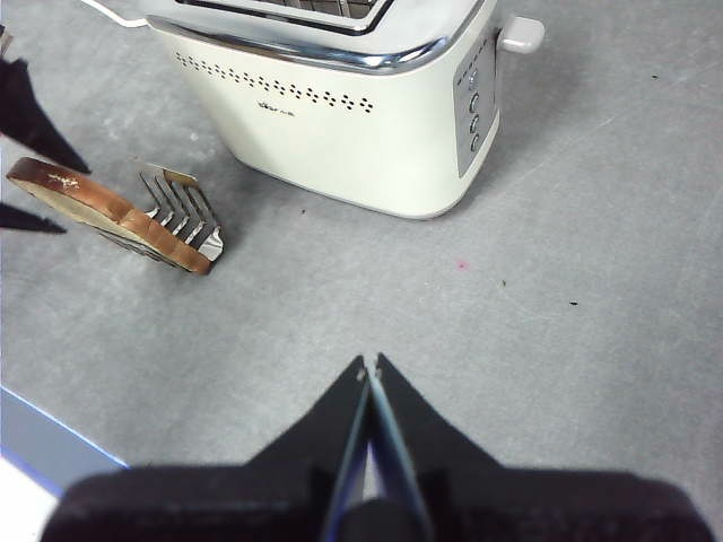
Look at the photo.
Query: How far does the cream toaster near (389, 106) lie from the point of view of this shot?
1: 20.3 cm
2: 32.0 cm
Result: 2
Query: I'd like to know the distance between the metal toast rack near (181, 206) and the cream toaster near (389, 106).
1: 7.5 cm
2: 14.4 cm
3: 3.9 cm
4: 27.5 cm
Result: 4
